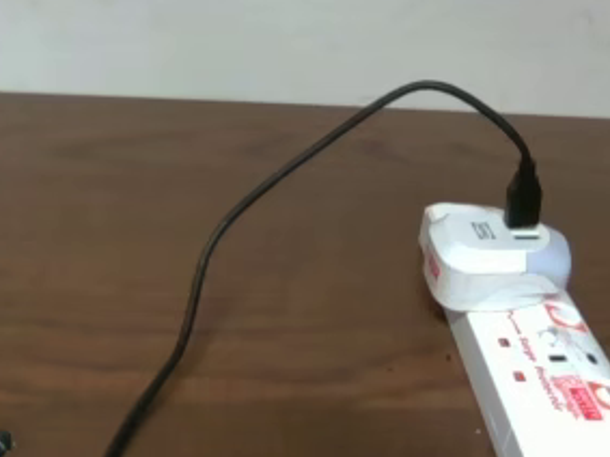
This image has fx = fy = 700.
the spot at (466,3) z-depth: 58.4 cm
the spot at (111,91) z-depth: 61.2 cm
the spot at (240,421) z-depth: 31.6 cm
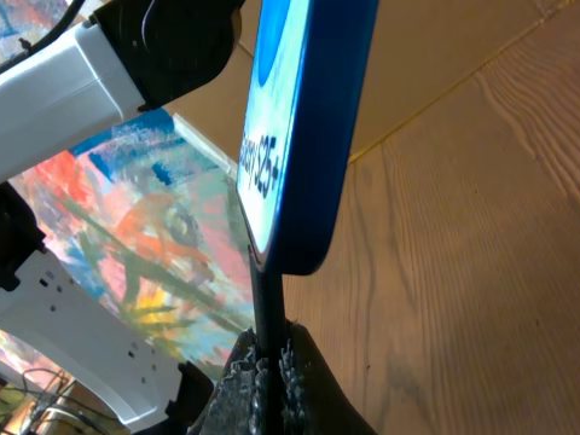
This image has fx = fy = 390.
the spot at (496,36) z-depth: 67.3 cm
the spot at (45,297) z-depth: 31.4 cm
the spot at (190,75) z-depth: 21.1 cm
